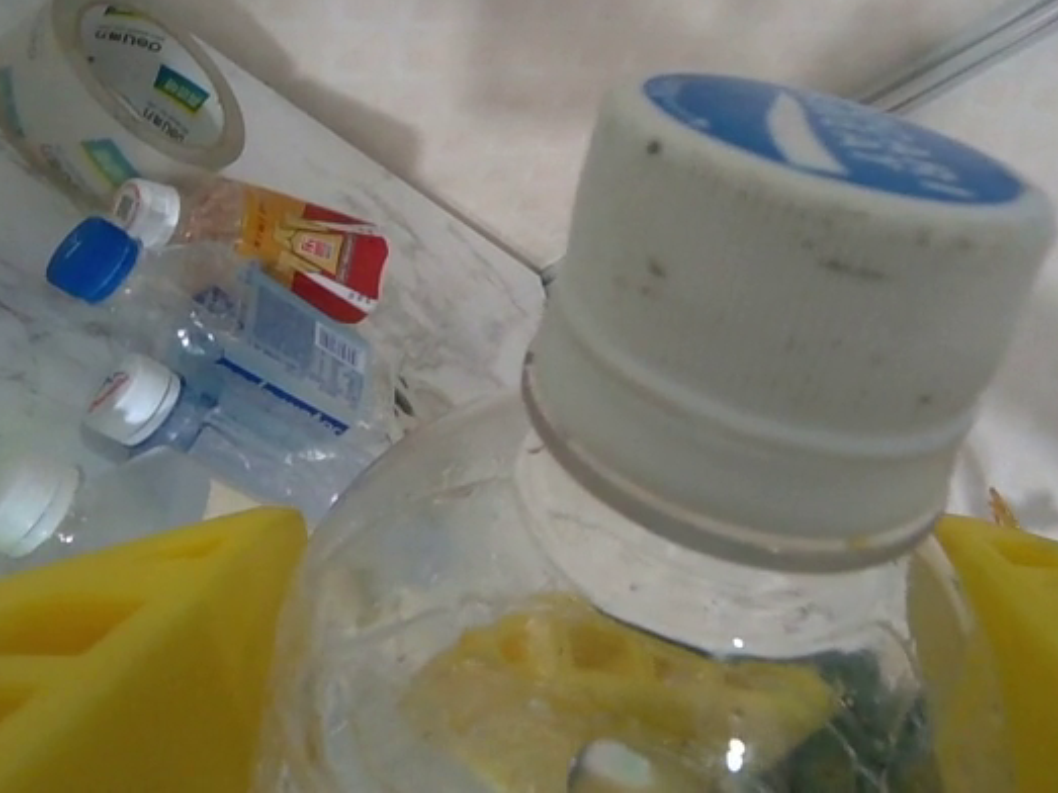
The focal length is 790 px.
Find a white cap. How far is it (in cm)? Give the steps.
Position in the image: (134, 403)
Edges: (109, 438), (159, 363)
Size in pixels = sqrt((159 - 109)^2 + (438 - 363)^2) = 90 px
True size: about 3.3 cm
Distance from the camera = focal length * true size / size in pixels = 790 * 3.3 / 90 = 29.0 cm
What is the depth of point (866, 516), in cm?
6.9
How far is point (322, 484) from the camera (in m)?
0.351
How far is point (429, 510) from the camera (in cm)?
7.9
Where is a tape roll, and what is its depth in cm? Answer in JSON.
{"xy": [98, 90], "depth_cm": 33.7}
